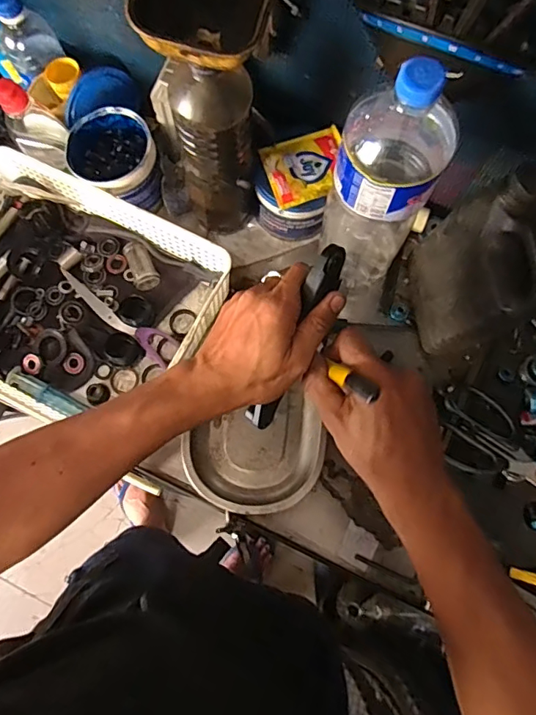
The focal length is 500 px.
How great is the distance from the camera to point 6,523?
0.343 m

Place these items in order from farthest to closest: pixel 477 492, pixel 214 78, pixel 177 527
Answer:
pixel 177 527, pixel 477 492, pixel 214 78

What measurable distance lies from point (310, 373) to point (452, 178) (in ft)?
1.057

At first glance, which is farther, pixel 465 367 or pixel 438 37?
pixel 465 367

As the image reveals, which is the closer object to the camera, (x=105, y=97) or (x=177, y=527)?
(x=105, y=97)

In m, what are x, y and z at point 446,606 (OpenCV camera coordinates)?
(0.119, 0.166, 0.347)

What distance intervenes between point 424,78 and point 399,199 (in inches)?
3.85

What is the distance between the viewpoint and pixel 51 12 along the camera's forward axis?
553 mm

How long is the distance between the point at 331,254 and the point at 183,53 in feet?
0.571

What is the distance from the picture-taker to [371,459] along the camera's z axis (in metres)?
0.367

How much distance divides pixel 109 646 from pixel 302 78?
1.755 feet

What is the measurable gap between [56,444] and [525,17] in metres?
0.437

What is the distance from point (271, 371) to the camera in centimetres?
38.0

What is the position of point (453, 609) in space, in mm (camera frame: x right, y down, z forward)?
(123, 166, 344)

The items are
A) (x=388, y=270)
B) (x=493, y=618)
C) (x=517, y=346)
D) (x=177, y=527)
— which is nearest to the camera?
(x=493, y=618)

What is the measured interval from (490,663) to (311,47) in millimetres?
522

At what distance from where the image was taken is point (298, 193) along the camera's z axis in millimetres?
538

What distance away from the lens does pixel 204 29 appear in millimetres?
371

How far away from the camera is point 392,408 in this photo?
360 mm

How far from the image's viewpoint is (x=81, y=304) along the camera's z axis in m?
0.600

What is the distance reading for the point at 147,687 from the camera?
1.136 ft

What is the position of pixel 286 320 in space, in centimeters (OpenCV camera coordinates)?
(1.4, -2.9, 37.6)

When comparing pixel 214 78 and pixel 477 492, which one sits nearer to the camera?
pixel 214 78
